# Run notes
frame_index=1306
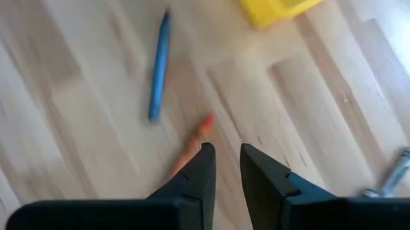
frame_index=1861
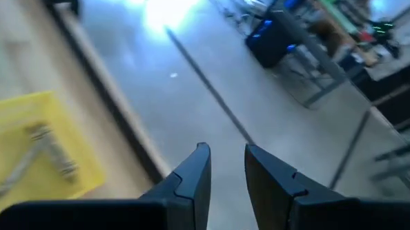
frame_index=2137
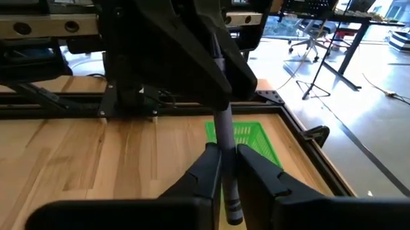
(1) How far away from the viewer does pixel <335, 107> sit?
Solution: 2380 millimetres.
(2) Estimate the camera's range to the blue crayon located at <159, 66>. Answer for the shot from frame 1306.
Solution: 180 millimetres.
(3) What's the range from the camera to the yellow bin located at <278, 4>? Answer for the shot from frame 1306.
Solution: 134 millimetres.
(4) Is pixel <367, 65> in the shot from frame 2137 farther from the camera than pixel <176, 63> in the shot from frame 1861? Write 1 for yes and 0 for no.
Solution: 1
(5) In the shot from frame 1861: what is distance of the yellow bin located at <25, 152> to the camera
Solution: 306 millimetres.
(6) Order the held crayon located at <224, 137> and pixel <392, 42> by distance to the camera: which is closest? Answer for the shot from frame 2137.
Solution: The held crayon located at <224, 137>.
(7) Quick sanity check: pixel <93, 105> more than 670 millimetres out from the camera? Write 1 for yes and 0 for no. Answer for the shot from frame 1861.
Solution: 0
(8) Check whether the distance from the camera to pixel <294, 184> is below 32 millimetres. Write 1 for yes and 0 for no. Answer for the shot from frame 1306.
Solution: 0
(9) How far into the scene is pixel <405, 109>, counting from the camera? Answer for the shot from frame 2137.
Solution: 2483 millimetres.
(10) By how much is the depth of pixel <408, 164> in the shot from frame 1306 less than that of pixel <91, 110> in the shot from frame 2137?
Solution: 286 millimetres.
